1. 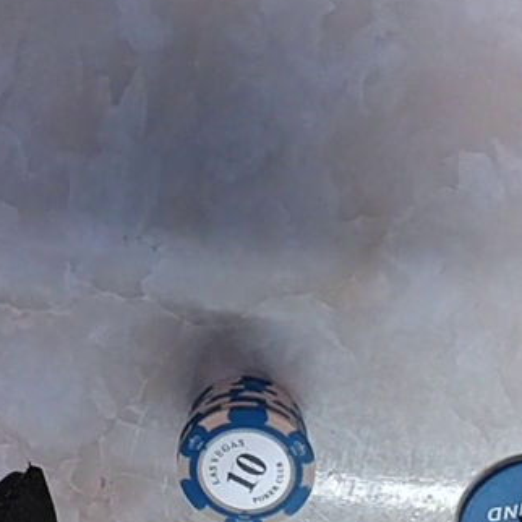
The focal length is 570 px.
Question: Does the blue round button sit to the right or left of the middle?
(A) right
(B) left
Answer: A

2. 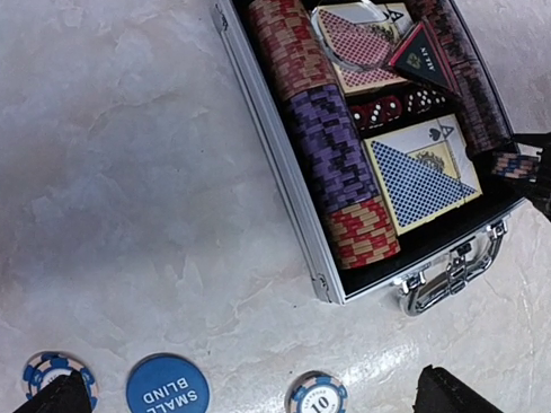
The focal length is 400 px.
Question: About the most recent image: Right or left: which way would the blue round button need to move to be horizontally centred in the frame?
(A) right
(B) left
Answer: A

